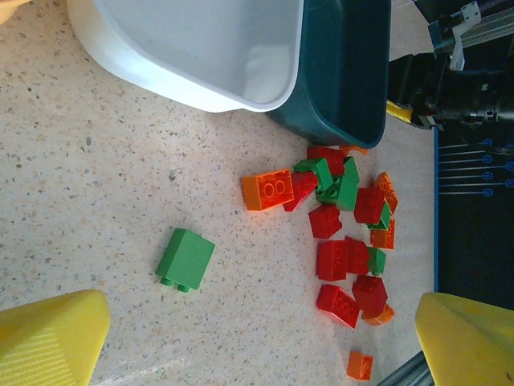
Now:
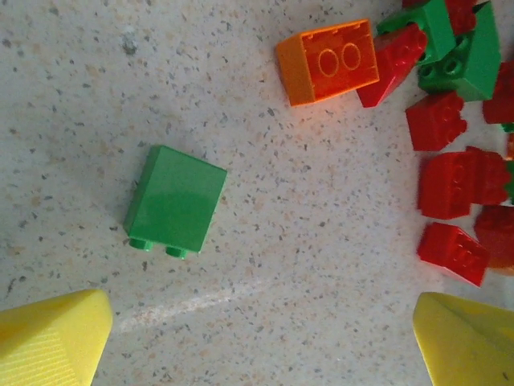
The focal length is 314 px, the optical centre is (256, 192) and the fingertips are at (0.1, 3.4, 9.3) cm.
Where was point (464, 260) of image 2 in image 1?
[344, 310]
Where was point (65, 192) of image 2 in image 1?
[130, 251]
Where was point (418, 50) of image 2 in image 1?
[313, 185]
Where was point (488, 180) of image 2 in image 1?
[357, 258]
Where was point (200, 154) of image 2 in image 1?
[198, 234]
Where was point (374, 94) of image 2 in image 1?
[291, 205]
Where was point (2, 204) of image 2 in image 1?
[101, 255]
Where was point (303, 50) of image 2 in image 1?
[257, 183]
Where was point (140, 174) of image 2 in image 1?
[167, 243]
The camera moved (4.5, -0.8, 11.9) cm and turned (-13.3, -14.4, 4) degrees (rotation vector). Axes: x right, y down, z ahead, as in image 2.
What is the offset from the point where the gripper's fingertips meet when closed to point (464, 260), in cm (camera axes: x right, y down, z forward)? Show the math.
Match in image 1: (344, 310)
Lens distortion: small
With the camera's turn undone = (344, 310) rotated by (13.3, 14.4, -4) degrees = (436, 231)
Disparity in y = 231 - 260 = -29 px
Pixels from centre = 231 - 192 = 39 px
Depth = (focal length * move down - pixels from centre * move ahead) / disparity = (314 * (-0.8) - 39 * 11.9) / (-29) = (-251.2 - 464.1) / (-29) = -715.3 / (-29) = 24.7 cm
Right of the camera ≈ 16.6 cm
Down from the camera ≈ 5.4 cm
From the fingertips = (right, down, depth) - fingertips = (16.6, 5.4, 24.7) - (0.1, 3.4, 9.3) = (16.5, 2.0, 15.4) cm
Between the fingers? no
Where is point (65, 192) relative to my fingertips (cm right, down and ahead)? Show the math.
Match in image 1: (130, 251)
Lens distortion: small
With the camera's turn undone = (130, 251) rotated by (13.3, 14.4, -4) degrees = (218, 181)
Disparity in x = 218 - 65 = 153 px
Pixels from centre = 218 - 256 = -38 px
Depth = (focal length * move right - pixels from centre * move ahead) / disparity = (314 * 4.5 - (-38) * 11.9) / 153 = (1413 - (-452.2)) / 153 = 1865.2 / 153 = 12.2 cm
Right of the camera = (x - centre x) * depth / focal length = (65 - 256) * 12.2 / 314 = -7.4 cm
Down from the camera = (y - centre y) * depth / focal length = (192 - 192) * 12.2 / 314 = 0.0 cm
From the fingertips = (right, down, depth) - fingertips = (-7.4, 0.0, 12.2) - (0.1, 3.4, 9.3) = (-7.5, -3.4, 2.9) cm
Between the fingers? no
